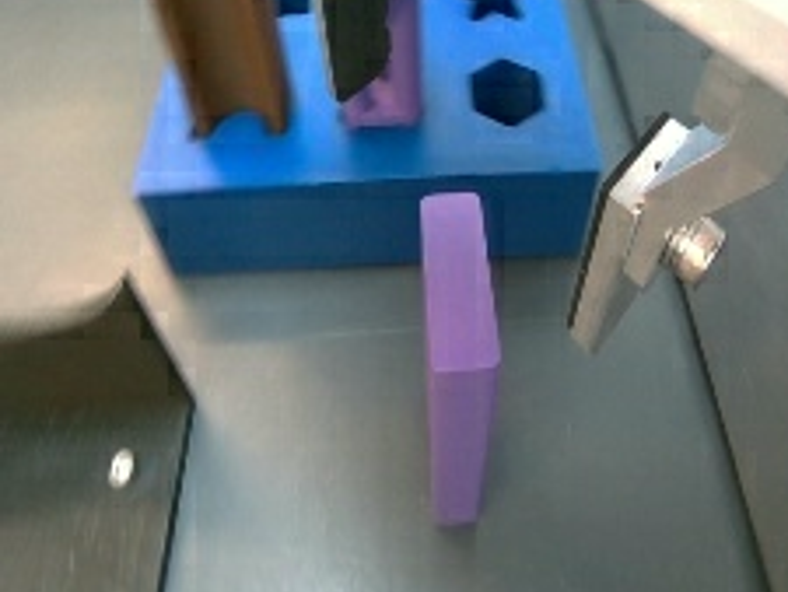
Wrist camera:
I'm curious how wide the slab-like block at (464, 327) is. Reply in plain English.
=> Probably around 2.0 centimetres.
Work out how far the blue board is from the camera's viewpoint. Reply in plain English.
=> 26.5 centimetres from the camera.
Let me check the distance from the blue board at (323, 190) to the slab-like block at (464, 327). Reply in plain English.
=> ~12.6 centimetres
